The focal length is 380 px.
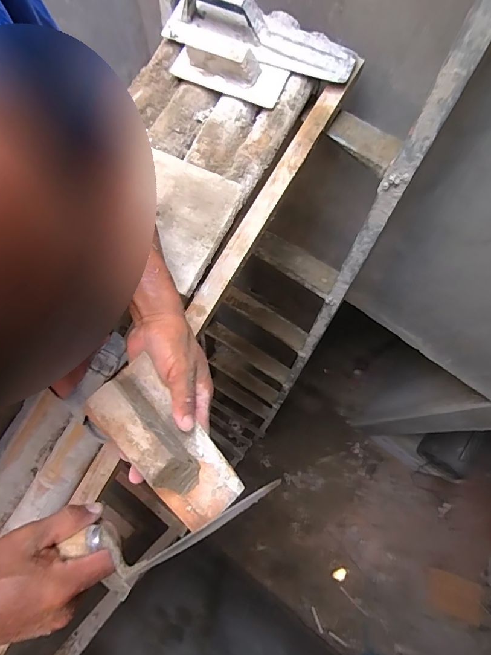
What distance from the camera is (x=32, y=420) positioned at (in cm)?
53.1

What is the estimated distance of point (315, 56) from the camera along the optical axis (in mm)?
578

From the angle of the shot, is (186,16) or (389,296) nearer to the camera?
(186,16)

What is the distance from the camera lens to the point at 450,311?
3.430 feet

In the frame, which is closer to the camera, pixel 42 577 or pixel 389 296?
pixel 42 577

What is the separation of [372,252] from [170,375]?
89.5 centimetres

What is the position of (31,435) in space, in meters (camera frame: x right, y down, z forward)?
(-0.294, 0.148, 0.525)

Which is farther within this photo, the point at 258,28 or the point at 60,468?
the point at 258,28

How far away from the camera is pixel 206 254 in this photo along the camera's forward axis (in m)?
0.522

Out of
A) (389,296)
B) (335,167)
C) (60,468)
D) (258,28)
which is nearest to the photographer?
(60,468)

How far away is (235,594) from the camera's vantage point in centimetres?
214.7

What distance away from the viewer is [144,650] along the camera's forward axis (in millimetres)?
1263

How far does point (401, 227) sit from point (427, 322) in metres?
0.372

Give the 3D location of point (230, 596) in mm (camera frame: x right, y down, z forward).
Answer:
(-82, 1487, 2099)

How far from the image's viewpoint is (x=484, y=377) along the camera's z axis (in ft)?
3.966

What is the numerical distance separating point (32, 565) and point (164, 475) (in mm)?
108

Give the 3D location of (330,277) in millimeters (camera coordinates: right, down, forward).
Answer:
(220, -130, 969)

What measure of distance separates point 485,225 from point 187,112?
0.613 m

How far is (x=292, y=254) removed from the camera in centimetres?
99.0

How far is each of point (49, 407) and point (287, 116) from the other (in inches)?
22.01

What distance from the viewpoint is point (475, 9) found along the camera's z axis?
0.388m

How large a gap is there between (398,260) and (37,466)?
94.6 centimetres

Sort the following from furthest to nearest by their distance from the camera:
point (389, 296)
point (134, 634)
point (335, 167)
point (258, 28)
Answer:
point (134, 634) > point (389, 296) > point (335, 167) > point (258, 28)
